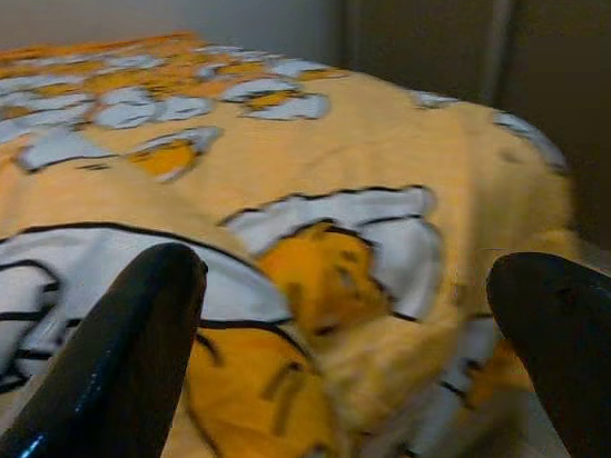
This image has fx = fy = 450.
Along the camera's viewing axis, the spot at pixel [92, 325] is 6.9 centimetres out.
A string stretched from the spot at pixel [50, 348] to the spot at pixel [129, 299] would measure 27.7 centimetres.
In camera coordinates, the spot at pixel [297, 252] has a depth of 39.0 centimetres.
